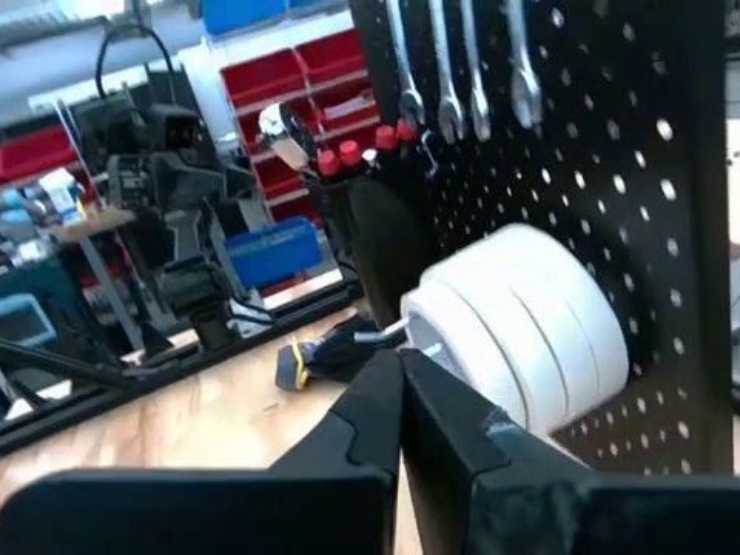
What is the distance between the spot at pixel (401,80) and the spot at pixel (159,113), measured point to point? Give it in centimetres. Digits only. 35.9
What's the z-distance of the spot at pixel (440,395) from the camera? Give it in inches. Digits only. 3.2
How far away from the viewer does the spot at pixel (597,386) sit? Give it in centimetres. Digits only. 25.9
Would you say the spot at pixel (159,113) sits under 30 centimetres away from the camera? no
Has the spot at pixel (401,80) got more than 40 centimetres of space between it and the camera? no
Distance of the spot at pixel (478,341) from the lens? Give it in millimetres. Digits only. 248
